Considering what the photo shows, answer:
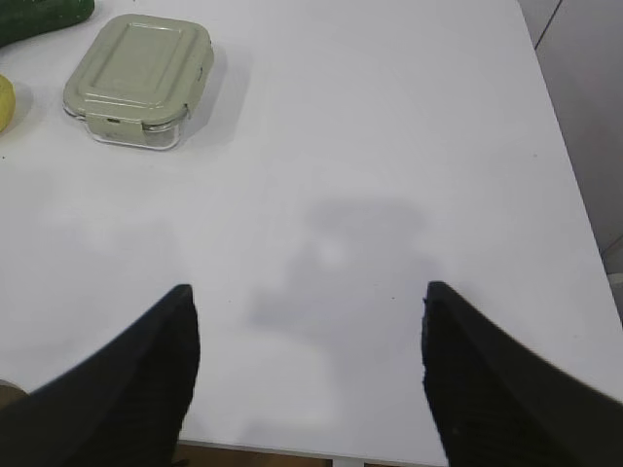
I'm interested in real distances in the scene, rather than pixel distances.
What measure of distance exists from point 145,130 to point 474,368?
0.364 meters

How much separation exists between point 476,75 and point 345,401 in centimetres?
39.4

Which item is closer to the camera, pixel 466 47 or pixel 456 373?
pixel 456 373

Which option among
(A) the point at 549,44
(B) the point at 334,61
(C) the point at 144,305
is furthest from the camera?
(A) the point at 549,44

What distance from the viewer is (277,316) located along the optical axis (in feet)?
1.173

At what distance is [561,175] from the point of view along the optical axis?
0.468 meters

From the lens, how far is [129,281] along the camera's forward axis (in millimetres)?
363

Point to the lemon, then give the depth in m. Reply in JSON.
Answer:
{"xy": [5, 101], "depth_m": 0.417}

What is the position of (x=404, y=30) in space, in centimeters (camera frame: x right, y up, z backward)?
(11.0, 22.4, -58.0)

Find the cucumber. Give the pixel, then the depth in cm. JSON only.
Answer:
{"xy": [43, 17], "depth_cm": 50.6}

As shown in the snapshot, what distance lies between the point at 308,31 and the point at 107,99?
264 millimetres

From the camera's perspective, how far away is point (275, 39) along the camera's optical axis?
547 mm

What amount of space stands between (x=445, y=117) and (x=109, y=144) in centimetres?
33.1

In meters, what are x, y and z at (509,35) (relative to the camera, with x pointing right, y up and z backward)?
(0.242, 0.223, -0.595)

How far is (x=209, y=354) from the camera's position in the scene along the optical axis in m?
0.337

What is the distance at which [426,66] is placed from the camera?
0.545 metres

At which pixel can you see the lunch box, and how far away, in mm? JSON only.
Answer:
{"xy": [142, 77], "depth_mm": 409}

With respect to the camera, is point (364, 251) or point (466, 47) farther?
point (466, 47)

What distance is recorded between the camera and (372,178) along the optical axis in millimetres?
442

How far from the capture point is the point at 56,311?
1.130ft
